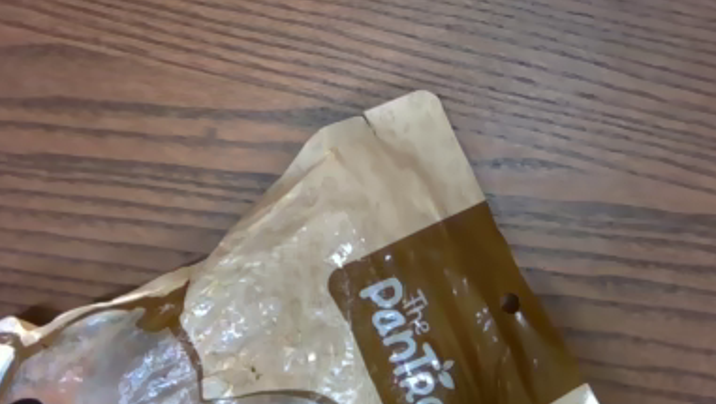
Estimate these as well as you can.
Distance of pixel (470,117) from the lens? 21.2 cm.
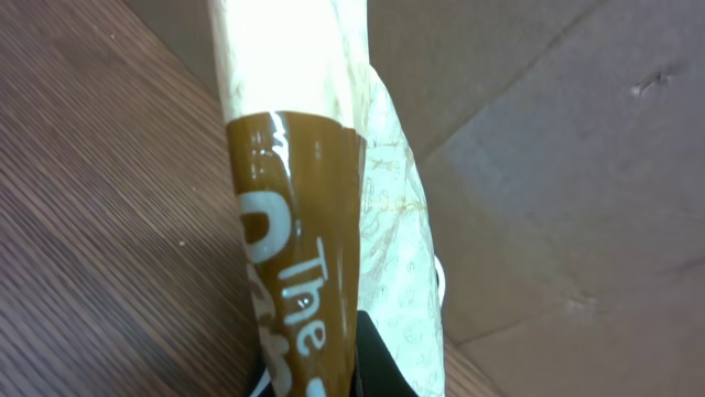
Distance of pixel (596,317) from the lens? 23.6 cm.
